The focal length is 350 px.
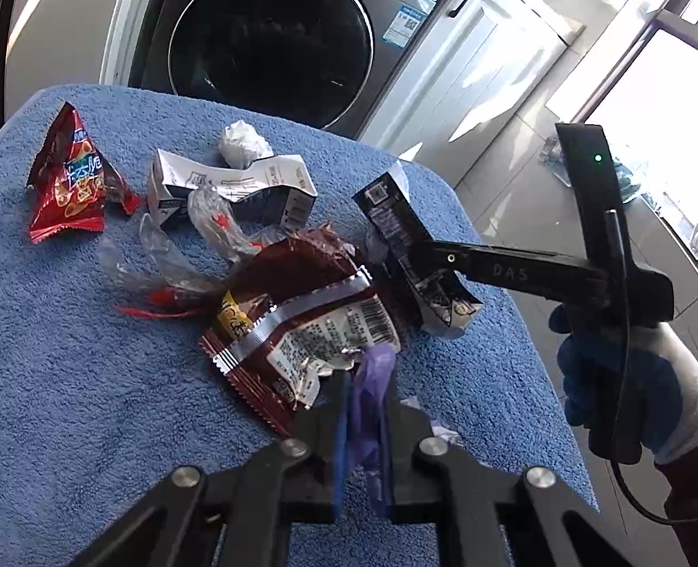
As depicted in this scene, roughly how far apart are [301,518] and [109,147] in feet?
1.059

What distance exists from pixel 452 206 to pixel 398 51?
53.4cm

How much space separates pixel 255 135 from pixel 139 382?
0.249 m

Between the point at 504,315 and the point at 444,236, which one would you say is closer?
the point at 504,315

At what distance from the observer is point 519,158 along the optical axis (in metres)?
0.916

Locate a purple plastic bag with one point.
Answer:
(377, 366)

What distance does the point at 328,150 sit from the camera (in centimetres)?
40.2

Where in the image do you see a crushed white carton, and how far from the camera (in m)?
(231, 183), 0.240 m

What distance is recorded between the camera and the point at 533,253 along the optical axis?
0.173 metres

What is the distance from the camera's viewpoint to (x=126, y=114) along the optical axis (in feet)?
0.924

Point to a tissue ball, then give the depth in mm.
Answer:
(243, 143), 285 mm

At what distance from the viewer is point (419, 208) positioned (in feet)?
1.364

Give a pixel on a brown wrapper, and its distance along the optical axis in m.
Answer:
[305, 326], 0.199 m

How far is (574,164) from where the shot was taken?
15.3 cm

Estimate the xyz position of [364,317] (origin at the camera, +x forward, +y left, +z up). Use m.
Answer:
(0.209, -0.009, -0.020)

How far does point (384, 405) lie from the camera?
3.97 inches

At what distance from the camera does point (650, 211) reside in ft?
1.793

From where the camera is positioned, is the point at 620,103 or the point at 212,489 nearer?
the point at 212,489

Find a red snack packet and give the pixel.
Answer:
(69, 178)

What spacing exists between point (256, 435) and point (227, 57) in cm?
79.8

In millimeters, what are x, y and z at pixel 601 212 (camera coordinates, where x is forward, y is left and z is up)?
(149, -135, 39)

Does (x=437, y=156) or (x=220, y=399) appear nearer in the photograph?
(x=220, y=399)
